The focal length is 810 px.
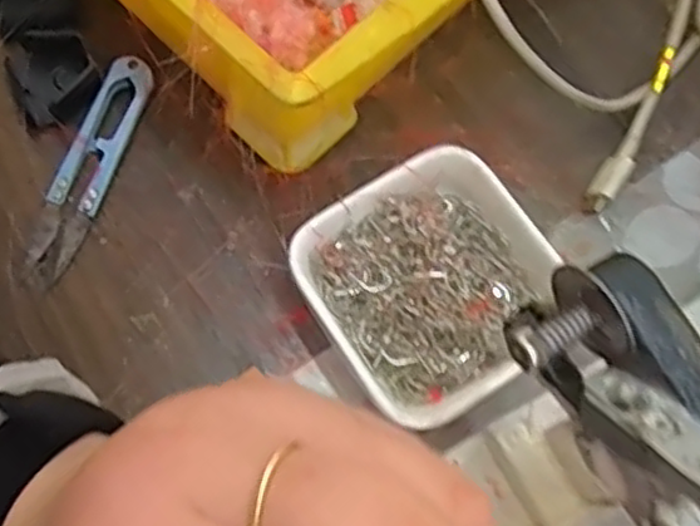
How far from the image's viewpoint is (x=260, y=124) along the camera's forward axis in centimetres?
31.8

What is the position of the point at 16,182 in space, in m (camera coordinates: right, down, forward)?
(-0.137, -0.033, 0.316)

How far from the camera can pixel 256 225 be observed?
0.322m

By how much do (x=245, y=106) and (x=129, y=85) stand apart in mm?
57

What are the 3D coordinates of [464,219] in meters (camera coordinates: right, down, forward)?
(0.041, -0.017, 0.311)

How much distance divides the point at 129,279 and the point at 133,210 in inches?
1.16

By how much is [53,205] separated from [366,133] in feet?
0.428

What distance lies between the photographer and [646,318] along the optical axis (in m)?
0.177

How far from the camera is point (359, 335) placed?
0.297 meters

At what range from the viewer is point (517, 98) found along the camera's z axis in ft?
1.136

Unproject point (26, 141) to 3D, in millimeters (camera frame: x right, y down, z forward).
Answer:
(-135, -51, 322)

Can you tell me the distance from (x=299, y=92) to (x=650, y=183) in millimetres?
158

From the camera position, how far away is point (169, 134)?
327 millimetres

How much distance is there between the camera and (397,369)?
293mm

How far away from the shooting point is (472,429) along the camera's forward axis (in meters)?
0.284

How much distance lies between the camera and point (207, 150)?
0.325 metres
